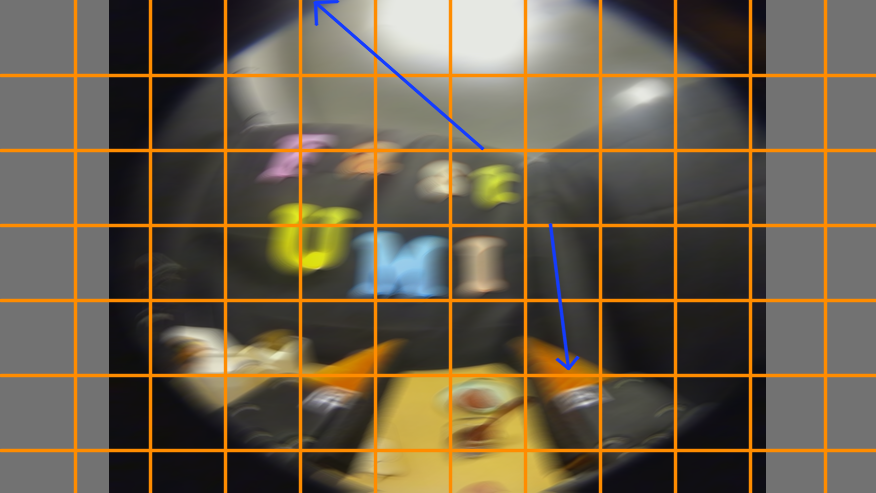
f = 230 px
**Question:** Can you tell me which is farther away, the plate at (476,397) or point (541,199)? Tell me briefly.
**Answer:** Of the plate at (476,397) and point (541,199), the one sitting further away is point (541,199).

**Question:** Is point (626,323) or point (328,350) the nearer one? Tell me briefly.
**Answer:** In the depth comparison of point (626,323) and point (328,350), the closer one is point (626,323).

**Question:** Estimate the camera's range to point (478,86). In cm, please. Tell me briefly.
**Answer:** The range from the camera to point (478,86) is 147.2 centimetres.

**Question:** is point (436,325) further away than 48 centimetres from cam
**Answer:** Yes

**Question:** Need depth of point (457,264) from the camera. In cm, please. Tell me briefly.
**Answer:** Point (457,264) lies at roughly 97.4 centimetres from the camera.

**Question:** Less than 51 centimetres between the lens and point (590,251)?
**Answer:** No

